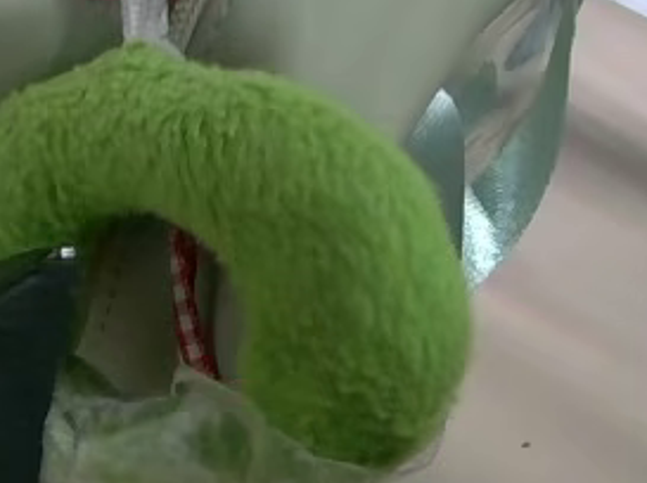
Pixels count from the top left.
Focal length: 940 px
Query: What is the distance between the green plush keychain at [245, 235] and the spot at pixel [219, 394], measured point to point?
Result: Approx. 25 mm
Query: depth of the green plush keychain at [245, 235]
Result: Approx. 89 mm
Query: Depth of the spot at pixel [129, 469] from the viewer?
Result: Approx. 107 mm
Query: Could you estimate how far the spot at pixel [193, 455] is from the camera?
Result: Approx. 105 mm
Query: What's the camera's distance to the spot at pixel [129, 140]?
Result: Approx. 94 mm
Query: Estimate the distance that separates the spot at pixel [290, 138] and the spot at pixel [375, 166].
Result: Approx. 8 mm
